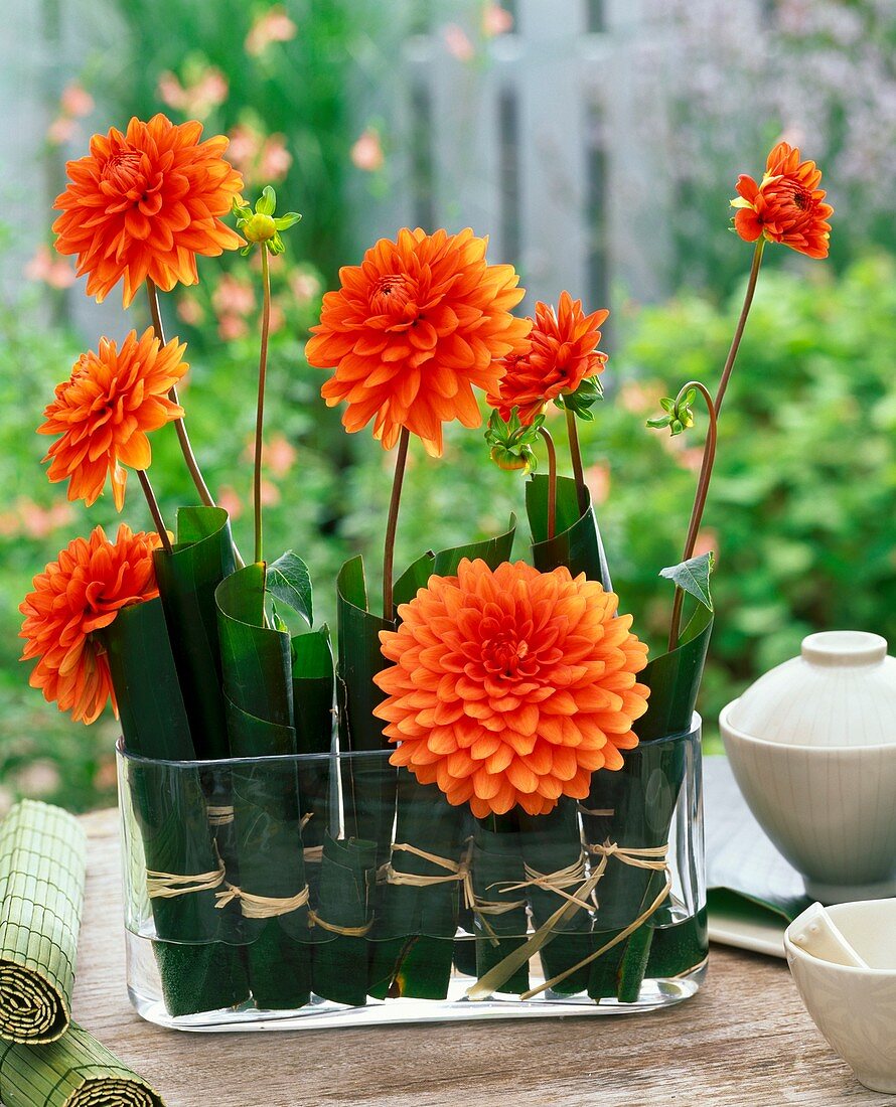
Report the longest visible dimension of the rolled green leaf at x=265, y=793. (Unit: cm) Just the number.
16.8

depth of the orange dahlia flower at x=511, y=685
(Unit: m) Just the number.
0.743

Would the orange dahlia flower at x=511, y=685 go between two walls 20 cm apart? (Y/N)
Y

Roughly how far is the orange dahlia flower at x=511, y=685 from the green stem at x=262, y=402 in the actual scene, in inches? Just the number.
5.4

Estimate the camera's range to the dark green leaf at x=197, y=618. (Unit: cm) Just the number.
80.7

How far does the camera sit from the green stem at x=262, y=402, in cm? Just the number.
76.2

